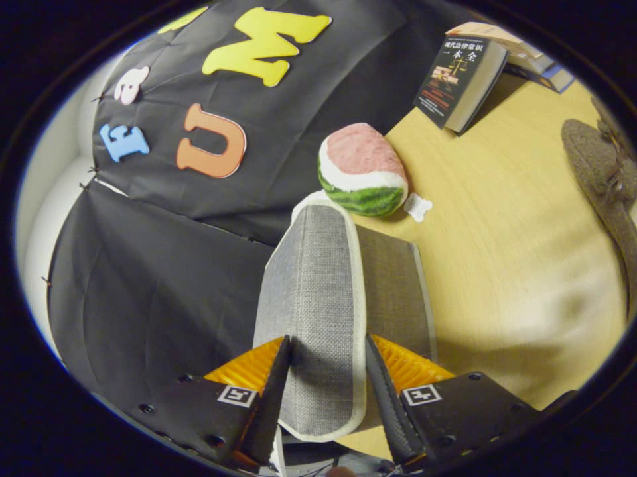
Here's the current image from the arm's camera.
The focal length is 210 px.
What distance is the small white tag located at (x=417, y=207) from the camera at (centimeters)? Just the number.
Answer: 34
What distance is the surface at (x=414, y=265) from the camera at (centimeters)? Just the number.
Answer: 27
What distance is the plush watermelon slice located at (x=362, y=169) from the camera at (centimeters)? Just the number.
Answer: 32
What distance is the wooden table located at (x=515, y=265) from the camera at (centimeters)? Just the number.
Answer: 15
